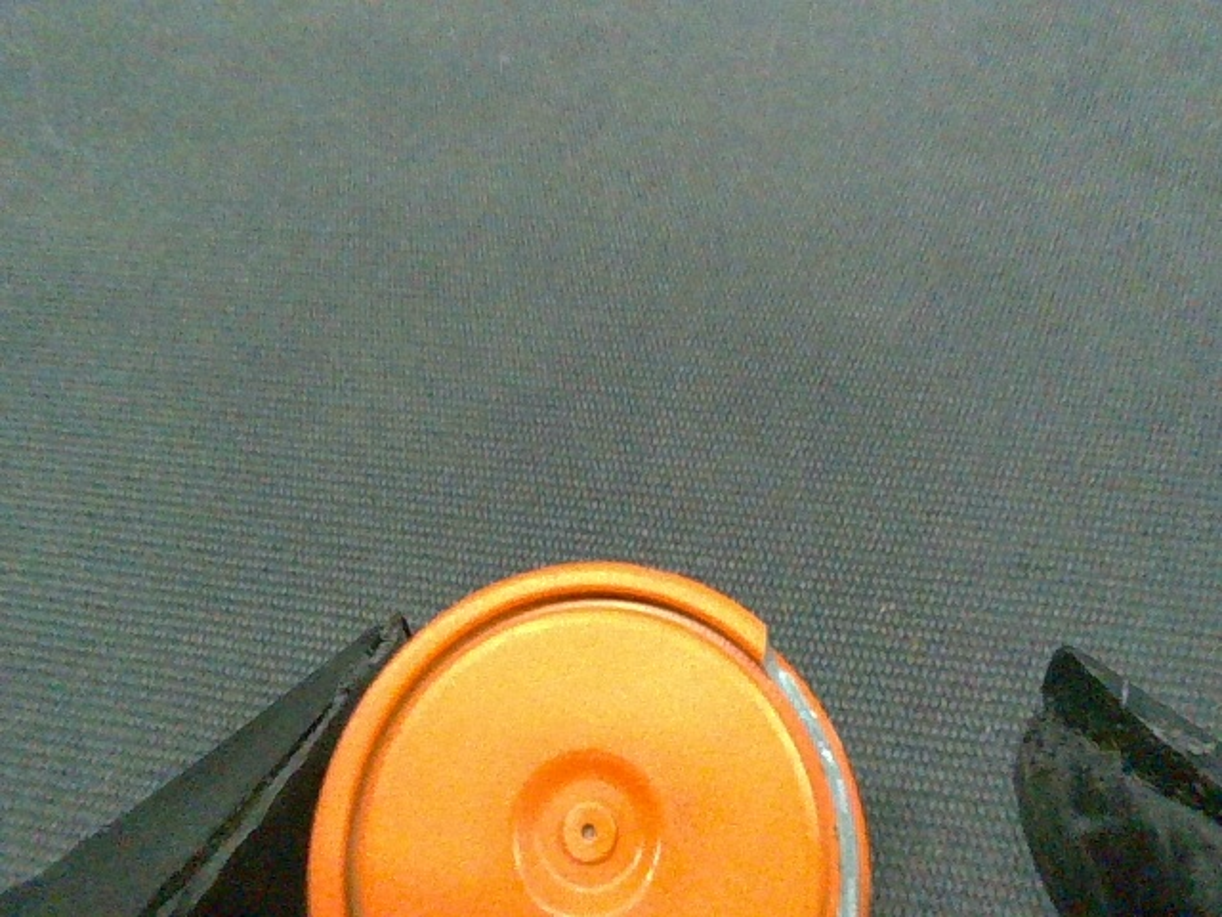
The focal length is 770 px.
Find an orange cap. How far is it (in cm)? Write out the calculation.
Location: (592, 744)
Edges: (340, 740), (837, 740)
Apparent span = 837 - 340 = 497 px
True span ~ 4.8 cm
Distance from the camera = focal length * true span / apparent span = 770 * 4.8 / 497 = 7.4 cm
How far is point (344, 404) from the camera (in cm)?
18.4
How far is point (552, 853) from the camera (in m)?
0.068
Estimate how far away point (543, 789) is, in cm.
7.0
